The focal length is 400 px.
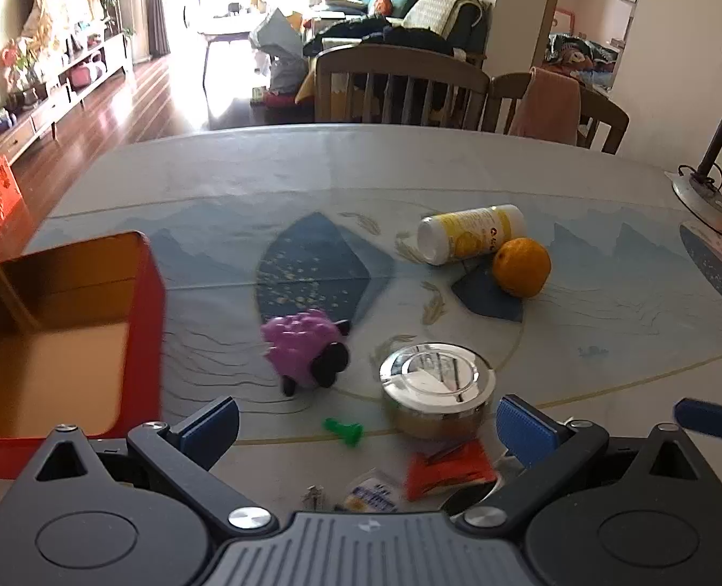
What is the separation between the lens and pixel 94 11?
2.46 metres

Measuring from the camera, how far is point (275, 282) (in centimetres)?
34.4

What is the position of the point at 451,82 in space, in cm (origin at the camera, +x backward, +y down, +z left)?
(-91.2, -54.2, -22.9)

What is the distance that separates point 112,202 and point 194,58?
13.555 ft

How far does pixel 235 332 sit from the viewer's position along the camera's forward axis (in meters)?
0.30

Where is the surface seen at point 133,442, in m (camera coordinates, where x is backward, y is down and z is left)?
(-0.080, 0.035, 0.054)

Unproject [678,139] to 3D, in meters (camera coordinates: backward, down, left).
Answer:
(-0.767, -0.422, -0.846)

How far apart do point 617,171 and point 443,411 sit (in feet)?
2.01

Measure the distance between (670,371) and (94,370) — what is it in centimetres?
51.9

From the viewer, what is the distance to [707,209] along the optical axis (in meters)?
0.52

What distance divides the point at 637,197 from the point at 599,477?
634mm

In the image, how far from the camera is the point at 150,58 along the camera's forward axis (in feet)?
11.65

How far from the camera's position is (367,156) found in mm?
508

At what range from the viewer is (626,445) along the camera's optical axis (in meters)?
0.08

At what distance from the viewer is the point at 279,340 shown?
0.840 ft

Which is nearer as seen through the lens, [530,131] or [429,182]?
[429,182]

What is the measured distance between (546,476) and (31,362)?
0.38 metres

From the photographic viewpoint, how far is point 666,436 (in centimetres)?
7.5

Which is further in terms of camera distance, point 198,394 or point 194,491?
point 198,394

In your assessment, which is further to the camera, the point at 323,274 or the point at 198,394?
the point at 323,274

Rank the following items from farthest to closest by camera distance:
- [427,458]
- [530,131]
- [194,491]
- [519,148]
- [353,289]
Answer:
[530,131], [519,148], [353,289], [427,458], [194,491]

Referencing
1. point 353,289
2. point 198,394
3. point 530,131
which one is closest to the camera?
point 198,394
